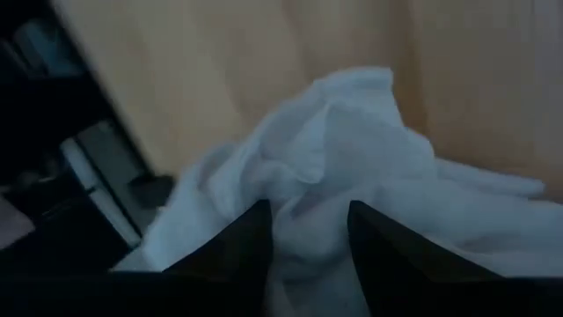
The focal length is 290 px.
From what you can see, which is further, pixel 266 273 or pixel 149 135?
pixel 149 135

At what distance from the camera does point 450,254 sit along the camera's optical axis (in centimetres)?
6.4

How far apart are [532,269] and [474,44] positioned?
0.08m

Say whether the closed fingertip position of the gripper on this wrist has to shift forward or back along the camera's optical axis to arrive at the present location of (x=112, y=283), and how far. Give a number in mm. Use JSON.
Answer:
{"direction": "back", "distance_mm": 75}

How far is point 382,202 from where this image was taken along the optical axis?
0.11 metres

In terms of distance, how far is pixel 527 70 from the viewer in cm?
9.8

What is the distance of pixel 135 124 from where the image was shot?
0.681 ft

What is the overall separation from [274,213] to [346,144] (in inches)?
1.52

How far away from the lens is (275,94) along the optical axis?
5.75 inches

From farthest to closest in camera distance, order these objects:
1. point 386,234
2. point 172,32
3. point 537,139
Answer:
point 172,32 > point 537,139 > point 386,234

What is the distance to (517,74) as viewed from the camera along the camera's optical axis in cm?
10.0

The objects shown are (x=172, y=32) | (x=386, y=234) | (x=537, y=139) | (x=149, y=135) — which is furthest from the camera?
(x=149, y=135)

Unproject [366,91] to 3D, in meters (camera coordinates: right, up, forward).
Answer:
(0.033, 0.028, 0.114)

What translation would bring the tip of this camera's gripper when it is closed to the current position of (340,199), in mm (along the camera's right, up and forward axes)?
(12, 3, 1)

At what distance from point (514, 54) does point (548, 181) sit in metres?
0.05

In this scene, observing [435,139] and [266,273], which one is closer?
[266,273]

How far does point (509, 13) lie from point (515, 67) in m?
0.02

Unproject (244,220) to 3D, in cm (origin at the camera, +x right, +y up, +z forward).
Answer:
(-1.1, -1.7, 8.2)

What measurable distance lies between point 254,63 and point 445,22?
0.275 feet

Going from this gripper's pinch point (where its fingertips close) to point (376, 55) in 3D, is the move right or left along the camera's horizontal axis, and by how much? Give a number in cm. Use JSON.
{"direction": "right", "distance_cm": 2.8}

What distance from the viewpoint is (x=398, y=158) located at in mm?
112

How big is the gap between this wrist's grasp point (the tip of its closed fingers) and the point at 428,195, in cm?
4.7

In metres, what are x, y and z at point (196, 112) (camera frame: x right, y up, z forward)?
(-0.053, 0.029, 0.176)

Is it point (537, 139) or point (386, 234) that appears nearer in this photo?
point (386, 234)

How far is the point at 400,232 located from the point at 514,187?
0.244 ft

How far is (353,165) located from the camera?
0.11m

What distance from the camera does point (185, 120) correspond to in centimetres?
18.3
